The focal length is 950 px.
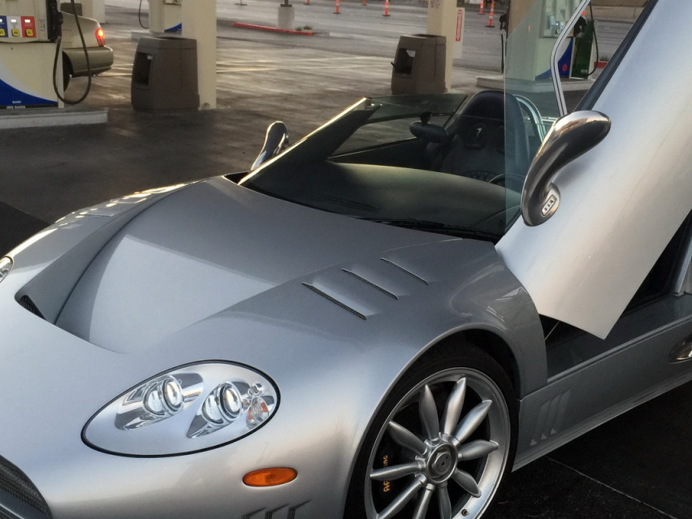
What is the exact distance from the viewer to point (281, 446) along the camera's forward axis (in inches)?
92.8

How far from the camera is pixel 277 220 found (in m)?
3.31

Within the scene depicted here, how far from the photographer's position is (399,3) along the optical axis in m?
59.9

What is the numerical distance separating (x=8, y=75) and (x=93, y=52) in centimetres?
250

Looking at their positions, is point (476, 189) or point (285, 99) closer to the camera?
point (476, 189)

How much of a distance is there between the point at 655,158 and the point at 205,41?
31.1 ft

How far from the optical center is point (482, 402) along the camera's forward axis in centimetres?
286

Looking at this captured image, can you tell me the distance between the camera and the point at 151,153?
898 centimetres

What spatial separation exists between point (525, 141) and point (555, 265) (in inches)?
20.0

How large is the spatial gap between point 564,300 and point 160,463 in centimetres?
138

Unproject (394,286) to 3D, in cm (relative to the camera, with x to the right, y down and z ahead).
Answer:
(14, 8, 278)

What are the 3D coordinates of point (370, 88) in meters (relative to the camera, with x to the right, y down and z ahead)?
(0.38, -2.60, 14.46)

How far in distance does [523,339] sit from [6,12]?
28.0 ft

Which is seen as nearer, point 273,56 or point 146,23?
point 273,56

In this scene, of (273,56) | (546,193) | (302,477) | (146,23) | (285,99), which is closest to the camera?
(302,477)

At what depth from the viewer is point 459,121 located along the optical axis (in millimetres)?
3868

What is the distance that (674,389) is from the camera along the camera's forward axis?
13.7 feet

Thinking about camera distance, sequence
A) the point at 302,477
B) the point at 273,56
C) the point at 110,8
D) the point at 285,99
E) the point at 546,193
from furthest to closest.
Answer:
the point at 110,8
the point at 273,56
the point at 285,99
the point at 546,193
the point at 302,477

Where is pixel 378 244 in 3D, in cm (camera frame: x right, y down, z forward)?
(10, -5, 305)

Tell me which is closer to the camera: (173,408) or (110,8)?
(173,408)

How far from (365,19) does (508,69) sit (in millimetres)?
34994

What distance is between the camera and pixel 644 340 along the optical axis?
138 inches

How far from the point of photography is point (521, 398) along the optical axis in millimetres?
3021
